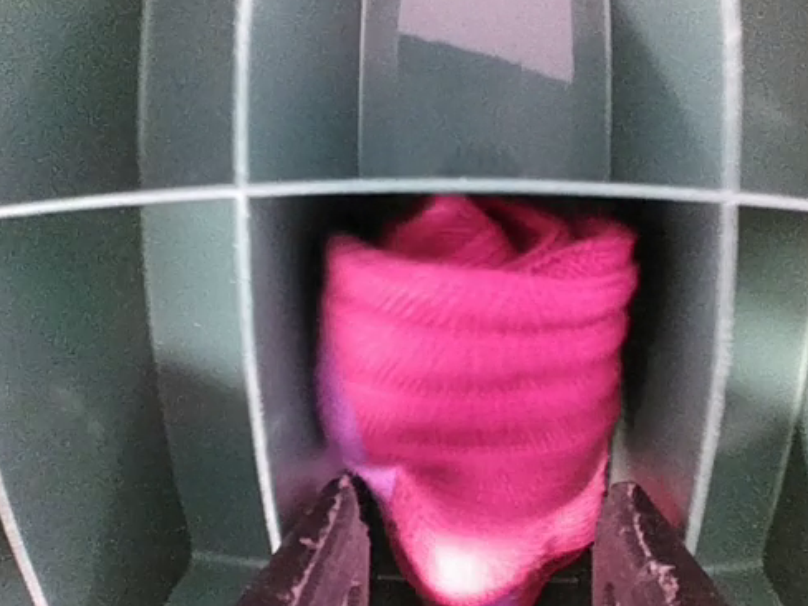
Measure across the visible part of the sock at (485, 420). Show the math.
True size ≈ 4.8 cm
Endpoints: (320, 400), (608, 435)
Size in pixels = √((608 - 320)² + (435 - 400)²) = 290 px
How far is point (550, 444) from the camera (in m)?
0.088
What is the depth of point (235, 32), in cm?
12.3
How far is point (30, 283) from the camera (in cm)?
8.7
